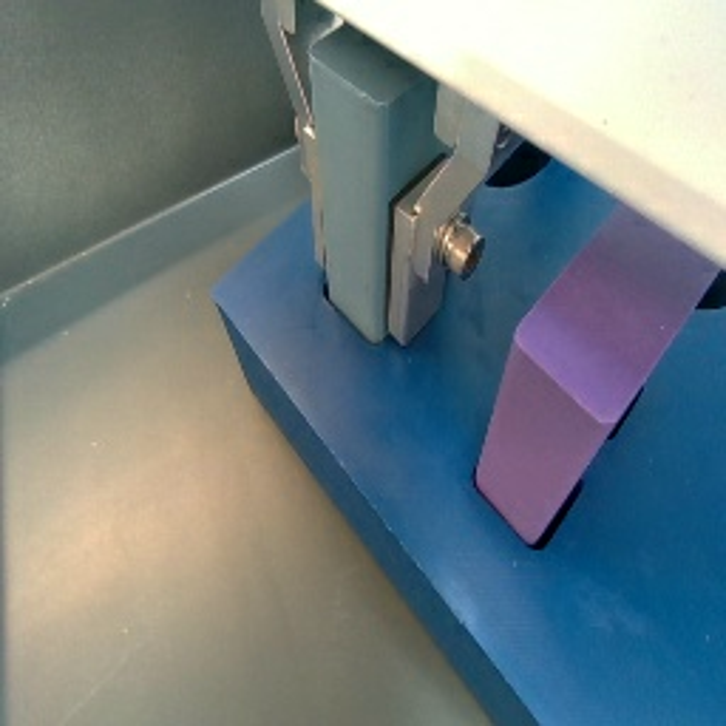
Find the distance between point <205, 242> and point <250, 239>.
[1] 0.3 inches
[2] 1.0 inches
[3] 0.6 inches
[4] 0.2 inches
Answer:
2
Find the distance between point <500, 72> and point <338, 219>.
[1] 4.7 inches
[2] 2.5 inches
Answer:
2
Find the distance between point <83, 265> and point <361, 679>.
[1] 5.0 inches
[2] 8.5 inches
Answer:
2
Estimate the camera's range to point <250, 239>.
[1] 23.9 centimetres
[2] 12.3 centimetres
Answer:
1
